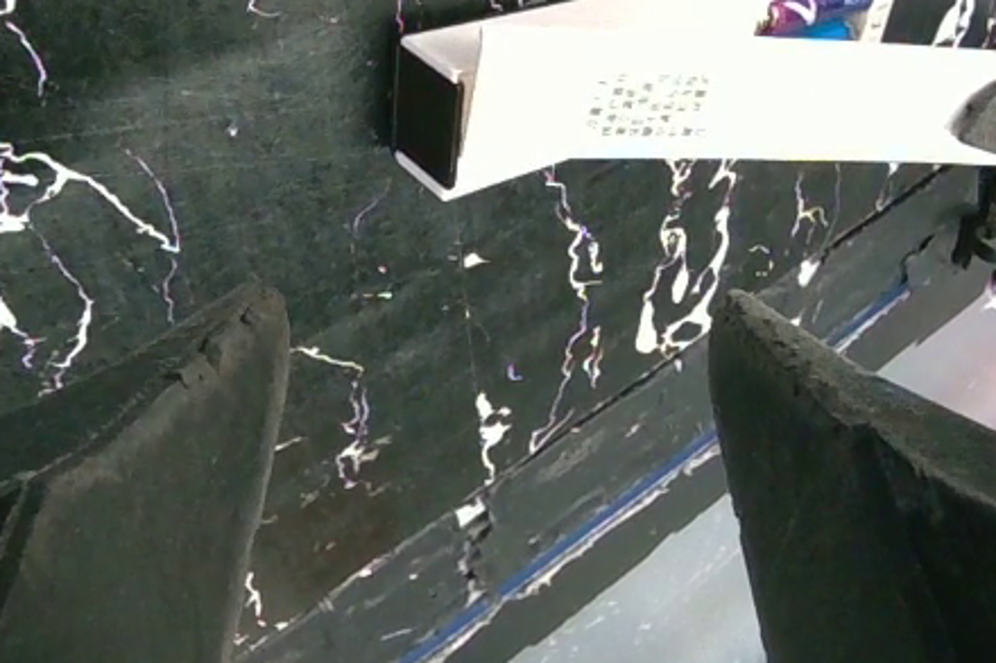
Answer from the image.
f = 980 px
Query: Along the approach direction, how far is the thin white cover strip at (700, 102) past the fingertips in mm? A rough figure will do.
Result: 58 millimetres
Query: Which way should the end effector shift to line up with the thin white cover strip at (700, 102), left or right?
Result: Right
